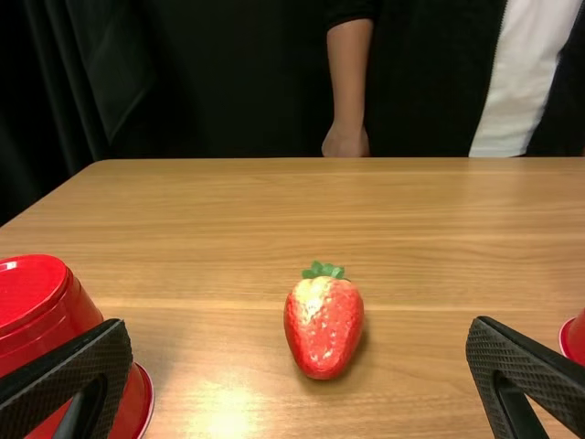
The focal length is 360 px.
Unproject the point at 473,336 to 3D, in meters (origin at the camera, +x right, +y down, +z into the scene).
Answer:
(0.040, 0.027, 0.080)

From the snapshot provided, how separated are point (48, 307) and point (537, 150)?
2.401 feet

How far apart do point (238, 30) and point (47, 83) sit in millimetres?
344

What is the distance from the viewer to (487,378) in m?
0.074

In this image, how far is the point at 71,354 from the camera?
67mm

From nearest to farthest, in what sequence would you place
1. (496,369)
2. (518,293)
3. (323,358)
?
(496,369)
(323,358)
(518,293)

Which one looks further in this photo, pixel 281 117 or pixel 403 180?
pixel 281 117

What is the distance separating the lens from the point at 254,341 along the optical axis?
0.284 m

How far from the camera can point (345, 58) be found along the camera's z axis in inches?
23.72

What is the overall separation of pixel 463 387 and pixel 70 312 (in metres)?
0.250

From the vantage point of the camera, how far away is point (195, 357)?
10.75 inches

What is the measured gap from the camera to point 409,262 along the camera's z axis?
0.366 m

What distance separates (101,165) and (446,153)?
60.9 cm

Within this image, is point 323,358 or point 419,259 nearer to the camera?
point 323,358

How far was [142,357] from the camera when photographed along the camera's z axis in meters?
0.274

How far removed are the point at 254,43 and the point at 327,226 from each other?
1.204 feet

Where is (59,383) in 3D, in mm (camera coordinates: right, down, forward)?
(-41, 29, 61)

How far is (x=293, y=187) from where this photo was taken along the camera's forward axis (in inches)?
20.58

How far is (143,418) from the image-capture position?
23.1 centimetres

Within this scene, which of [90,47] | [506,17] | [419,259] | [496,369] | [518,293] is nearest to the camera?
[496,369]

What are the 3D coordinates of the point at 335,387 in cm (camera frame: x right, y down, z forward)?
(2.7, 11.8, 24.9)

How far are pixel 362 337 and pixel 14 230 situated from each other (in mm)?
441

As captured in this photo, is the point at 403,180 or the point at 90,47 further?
the point at 90,47
